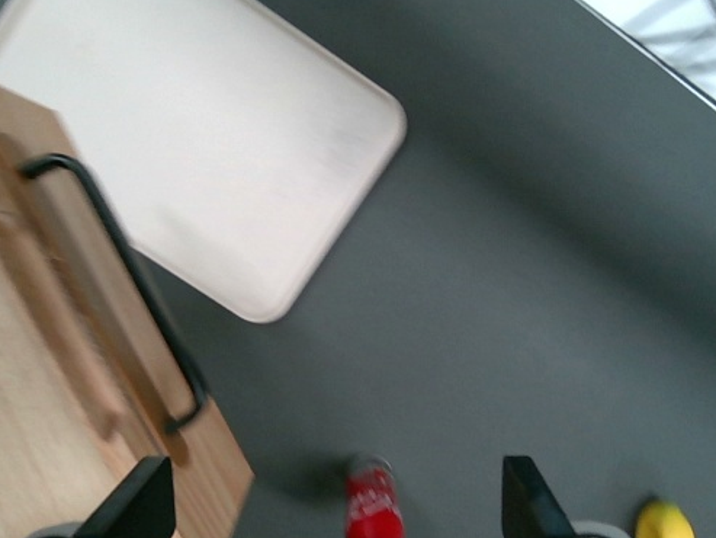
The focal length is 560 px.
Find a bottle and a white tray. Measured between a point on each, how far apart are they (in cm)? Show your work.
Bottle: pixel (375, 532), depth ≈ 46.9 cm
White tray: pixel (233, 140), depth ≈ 56.3 cm
Gap in the image plane ≈ 38.0 cm
Depth gap = 56.3 - 46.9 = 9.4 cm
Straight-line distance = √(gap in the image plane² + depth gap²) = √(38.0² + 9.4²) = 39.1 cm
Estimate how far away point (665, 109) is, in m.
0.579
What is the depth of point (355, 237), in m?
0.578
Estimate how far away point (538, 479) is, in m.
0.124
